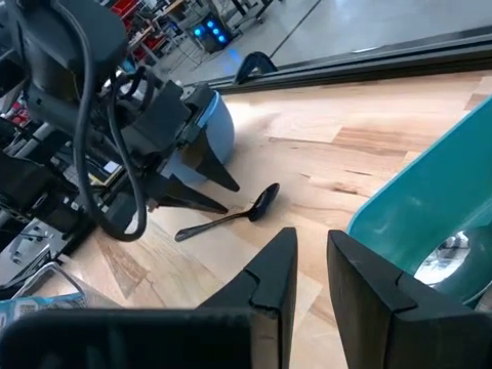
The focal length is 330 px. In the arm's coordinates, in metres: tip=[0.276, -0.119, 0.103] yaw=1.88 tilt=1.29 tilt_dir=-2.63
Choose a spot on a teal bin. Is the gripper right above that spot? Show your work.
Teal bin: at (487, 174)
Spot straight below the gripper: (433, 363)
Offset right in the image ≈ 0.069 m
Offset up in the image ≈ 0.081 m
Image right, in the arm's axes = (cos(yaw), sin(yaw)) = (cos(1.88), sin(1.88)) = (-0.304, 0.953)
Image up, in the arm's axes = (-sin(yaw), cos(yaw)) = (-0.953, -0.304)
Move = offset right * image right + offset up * image up = 0.069 * (-0.304, 0.953) + 0.081 * (-0.953, -0.304) = (-0.098, 0.041) m
Target = tip + move = (0.276, -0.119) + (-0.098, 0.041) = (0.178, -0.078) m
Length of the move = sqrt((-0.098)^2 + 0.041^2) = 0.106 m
Lined up (within 0.02 m)? 0.106 >= 0.02, so no
